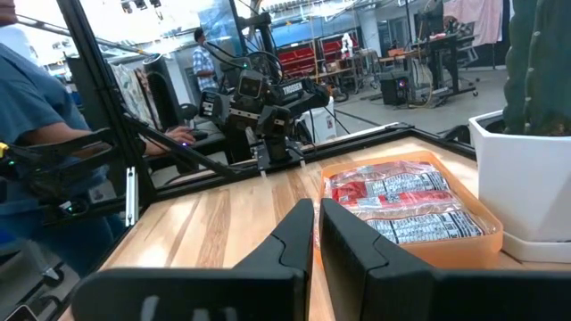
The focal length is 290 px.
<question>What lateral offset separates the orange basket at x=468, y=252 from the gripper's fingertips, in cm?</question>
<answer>Just about 16.3 centimetres to the right.</answer>
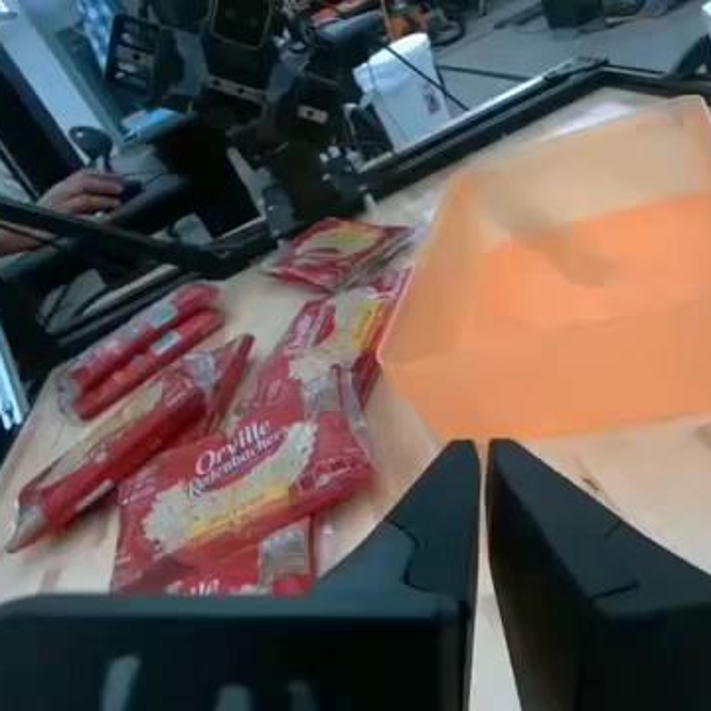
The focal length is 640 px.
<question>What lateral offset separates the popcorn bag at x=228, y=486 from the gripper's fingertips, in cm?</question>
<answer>Just about 12.2 centimetres to the left.</answer>
